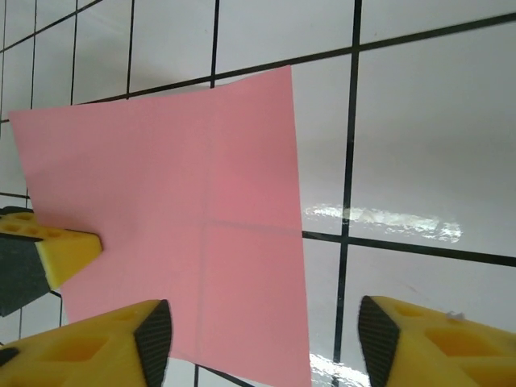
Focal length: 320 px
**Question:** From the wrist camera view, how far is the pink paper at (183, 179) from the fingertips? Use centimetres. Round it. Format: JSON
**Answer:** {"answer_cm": 16}

